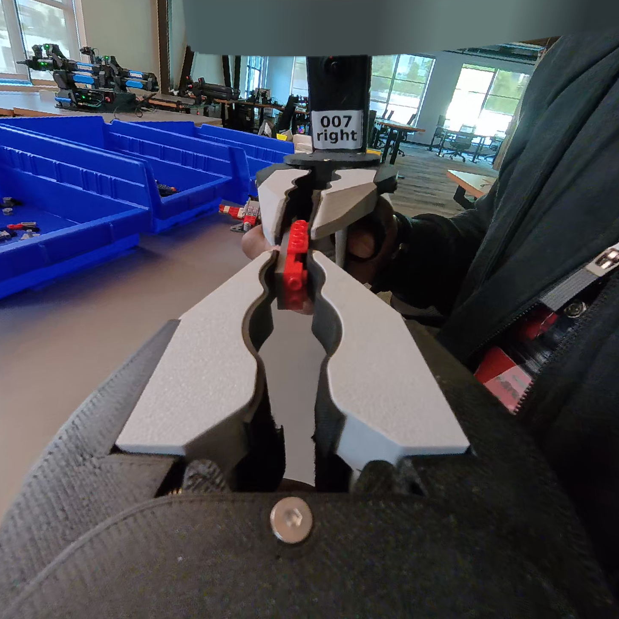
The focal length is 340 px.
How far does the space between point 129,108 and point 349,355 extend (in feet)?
9.18

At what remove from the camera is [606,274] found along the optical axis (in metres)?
0.16

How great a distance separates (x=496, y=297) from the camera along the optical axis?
0.22 meters

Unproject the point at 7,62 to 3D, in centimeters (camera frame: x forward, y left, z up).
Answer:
(269.6, 262.7, 215.0)

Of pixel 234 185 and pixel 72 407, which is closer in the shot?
pixel 72 407

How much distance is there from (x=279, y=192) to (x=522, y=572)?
164 millimetres

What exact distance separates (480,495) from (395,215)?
10.86 inches

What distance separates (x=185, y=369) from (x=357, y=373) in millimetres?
40

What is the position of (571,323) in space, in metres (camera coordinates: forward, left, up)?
(0.168, -0.121, -0.005)

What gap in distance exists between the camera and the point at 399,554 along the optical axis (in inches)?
1.96

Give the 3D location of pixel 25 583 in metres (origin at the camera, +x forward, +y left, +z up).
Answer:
(0.048, 0.040, -0.038)

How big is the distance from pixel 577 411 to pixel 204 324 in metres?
0.16

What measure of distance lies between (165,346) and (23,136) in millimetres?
537

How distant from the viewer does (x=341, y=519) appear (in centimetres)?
5.3

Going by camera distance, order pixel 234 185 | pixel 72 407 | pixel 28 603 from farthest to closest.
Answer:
pixel 234 185 → pixel 72 407 → pixel 28 603

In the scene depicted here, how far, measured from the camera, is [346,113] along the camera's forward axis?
248mm

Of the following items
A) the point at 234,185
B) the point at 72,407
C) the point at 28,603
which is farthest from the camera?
the point at 234,185

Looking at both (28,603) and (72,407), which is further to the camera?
(72,407)

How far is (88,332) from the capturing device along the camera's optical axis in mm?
285

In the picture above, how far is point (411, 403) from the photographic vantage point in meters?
0.07

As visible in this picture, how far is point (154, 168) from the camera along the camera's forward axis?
0.63m

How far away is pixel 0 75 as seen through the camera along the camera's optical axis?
2.65 m
